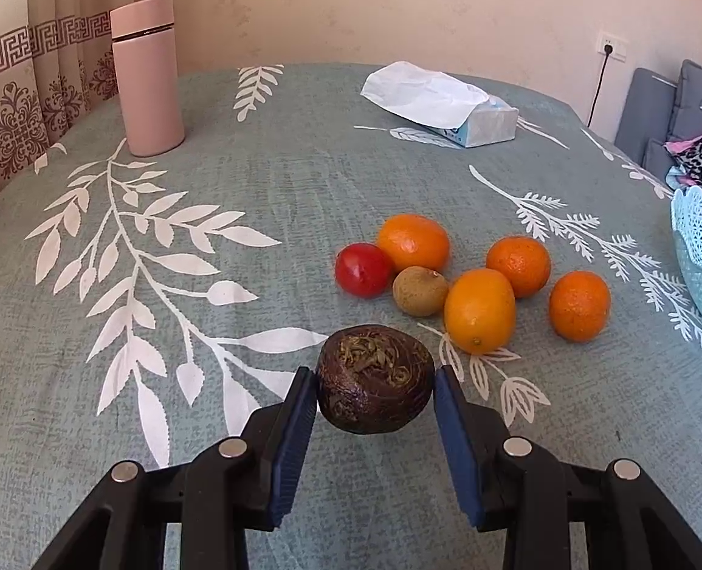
Input: I need to know which of pixel (380, 256) and pixel (416, 516) is farther from the camera.
Output: Comparing pixel (380, 256) with pixel (416, 516), the object at greater depth is pixel (380, 256).
Input: is pixel (405, 274) further away than 4.4 inches from cam
Write 1 for yes and 0 for no.
Output: 1
Input: Estimate depth: pixel (132, 166). I need it in inches.
Output: The z-distance from the camera to pixel (132, 166) is 11.8 inches.
